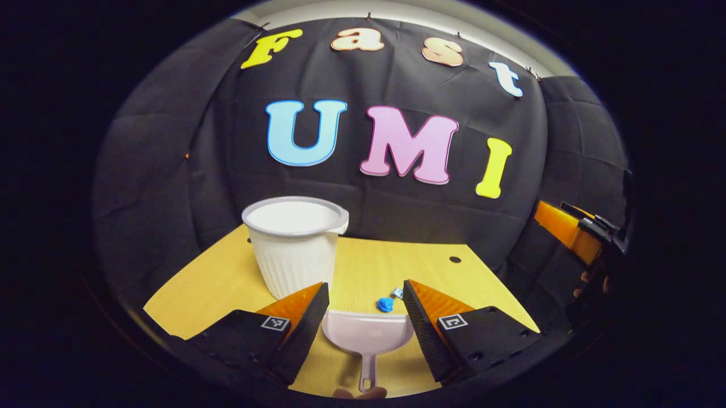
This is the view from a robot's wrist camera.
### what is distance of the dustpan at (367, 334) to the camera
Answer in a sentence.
In this image, the depth of the dustpan at (367, 334) is roughly 31.2 cm.

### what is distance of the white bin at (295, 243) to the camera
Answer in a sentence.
In this image, the depth of the white bin at (295, 243) is roughly 29.4 cm.

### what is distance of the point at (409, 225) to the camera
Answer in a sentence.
In this image, the depth of the point at (409, 225) is roughly 72.8 cm.

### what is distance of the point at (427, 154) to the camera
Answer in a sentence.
In this image, the depth of the point at (427, 154) is roughly 59.5 cm.

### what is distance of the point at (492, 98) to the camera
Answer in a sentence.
In this image, the depth of the point at (492, 98) is roughly 47.3 cm.

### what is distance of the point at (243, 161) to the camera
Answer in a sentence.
In this image, the depth of the point at (243, 161) is roughly 58.8 cm.

